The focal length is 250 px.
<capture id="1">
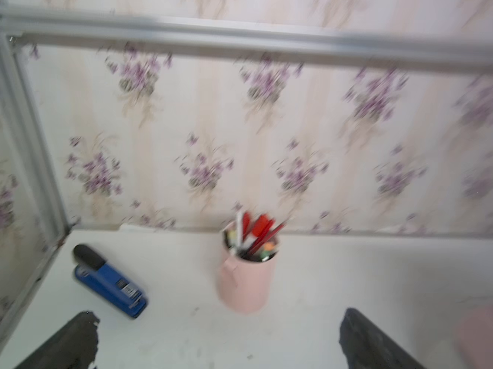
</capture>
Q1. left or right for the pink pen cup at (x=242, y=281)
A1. Right

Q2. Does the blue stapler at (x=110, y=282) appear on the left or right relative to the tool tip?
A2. Left

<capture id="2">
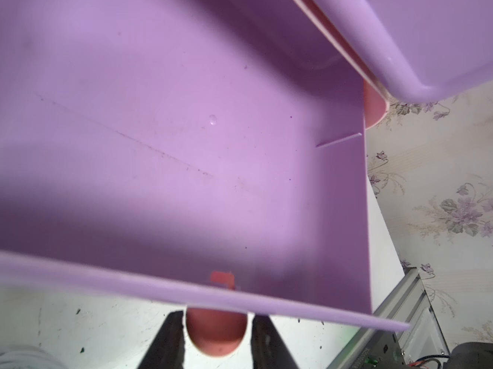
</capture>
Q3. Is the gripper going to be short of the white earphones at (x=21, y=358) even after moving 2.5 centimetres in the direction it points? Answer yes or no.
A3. No

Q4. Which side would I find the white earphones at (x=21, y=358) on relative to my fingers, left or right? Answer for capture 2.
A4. Left

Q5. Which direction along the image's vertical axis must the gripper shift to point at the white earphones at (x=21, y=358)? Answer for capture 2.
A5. Down

